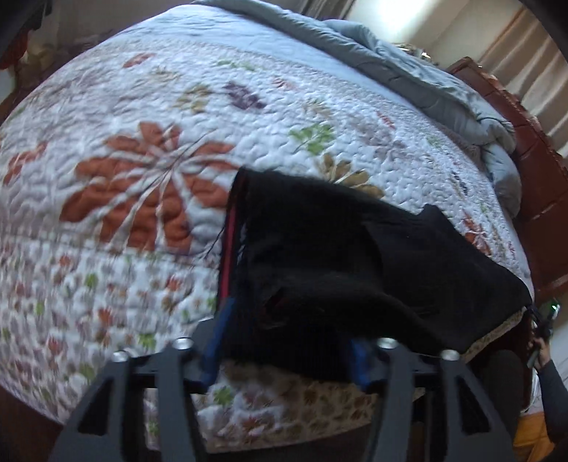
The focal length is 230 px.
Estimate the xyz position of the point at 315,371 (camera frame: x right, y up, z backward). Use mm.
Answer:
(24, -105, -145)

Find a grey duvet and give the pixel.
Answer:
(411, 66)

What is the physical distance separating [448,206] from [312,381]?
42.3cm

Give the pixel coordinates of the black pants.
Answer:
[338, 256]

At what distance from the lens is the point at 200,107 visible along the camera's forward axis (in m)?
0.243

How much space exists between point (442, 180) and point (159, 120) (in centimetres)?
56.2

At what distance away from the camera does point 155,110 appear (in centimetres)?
21.7

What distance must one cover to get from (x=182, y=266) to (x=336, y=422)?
184mm

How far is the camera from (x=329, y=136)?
0.322 m

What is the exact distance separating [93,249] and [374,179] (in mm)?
344

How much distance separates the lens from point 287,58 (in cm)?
54.6

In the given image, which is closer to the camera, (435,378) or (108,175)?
(435,378)

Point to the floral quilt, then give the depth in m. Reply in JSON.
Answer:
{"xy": [144, 146], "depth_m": 0.185}

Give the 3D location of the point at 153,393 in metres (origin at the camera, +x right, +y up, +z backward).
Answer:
(-0.086, -0.104, -0.099)

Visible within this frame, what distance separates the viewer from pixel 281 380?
137mm

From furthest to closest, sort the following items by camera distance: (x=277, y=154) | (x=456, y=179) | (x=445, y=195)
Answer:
(x=456, y=179)
(x=445, y=195)
(x=277, y=154)

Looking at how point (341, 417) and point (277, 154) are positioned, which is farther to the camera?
point (277, 154)

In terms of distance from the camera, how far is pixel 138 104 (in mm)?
215

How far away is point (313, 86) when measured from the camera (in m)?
0.436

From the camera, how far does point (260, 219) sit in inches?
6.94
